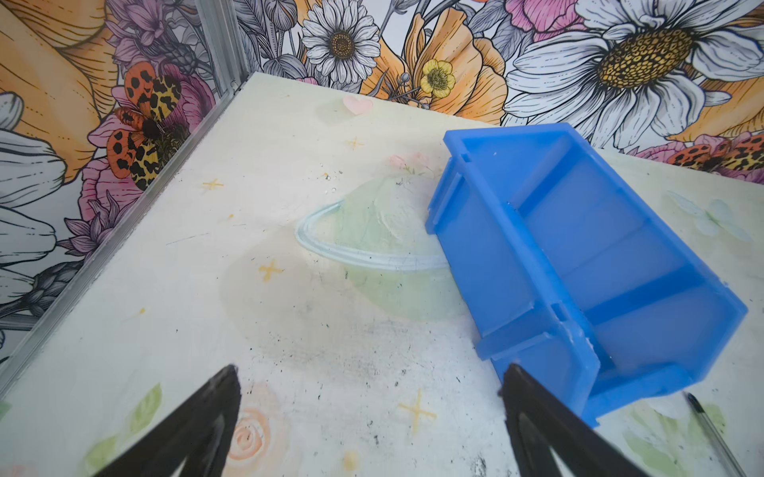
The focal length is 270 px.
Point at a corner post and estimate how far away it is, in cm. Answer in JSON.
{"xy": [225, 41], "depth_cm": 44.6}
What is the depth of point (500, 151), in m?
0.283
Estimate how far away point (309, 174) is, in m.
0.369
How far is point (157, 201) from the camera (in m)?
0.317
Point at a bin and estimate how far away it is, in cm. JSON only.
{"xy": [476, 255], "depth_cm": 26.1}
